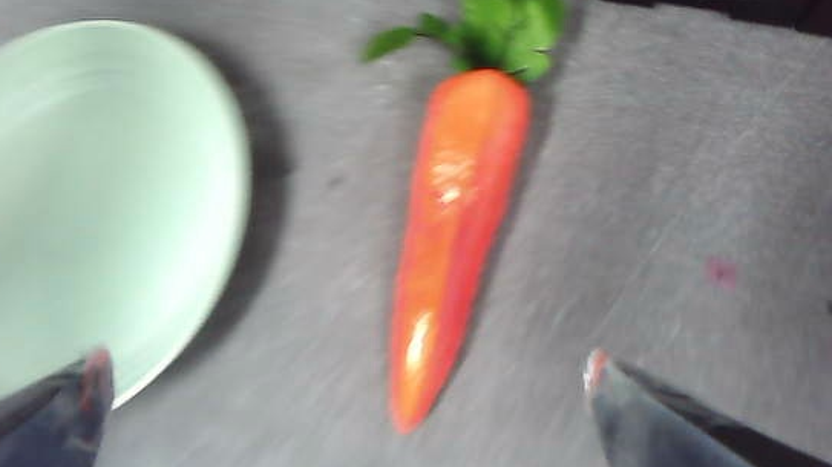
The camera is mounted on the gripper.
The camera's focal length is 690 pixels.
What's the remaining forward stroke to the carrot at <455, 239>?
~4.9 inches
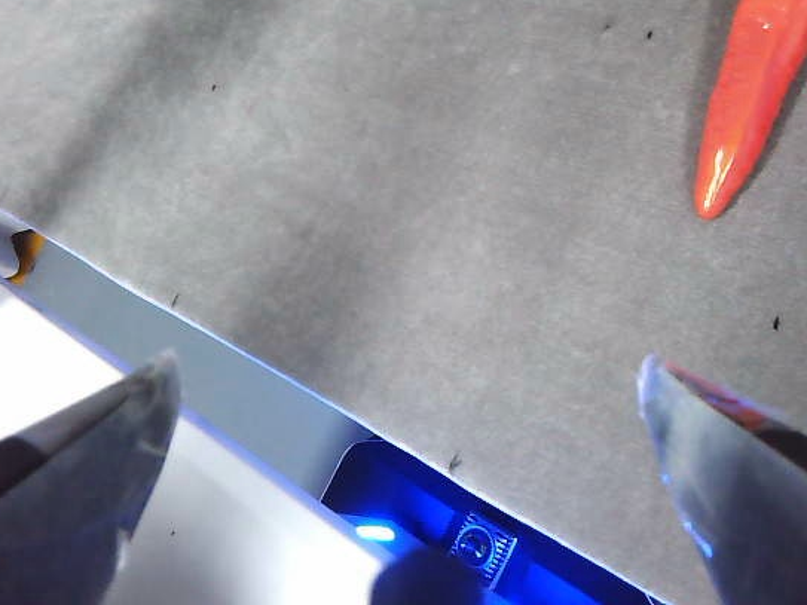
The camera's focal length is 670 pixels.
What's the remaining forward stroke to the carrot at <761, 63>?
~7.8 inches
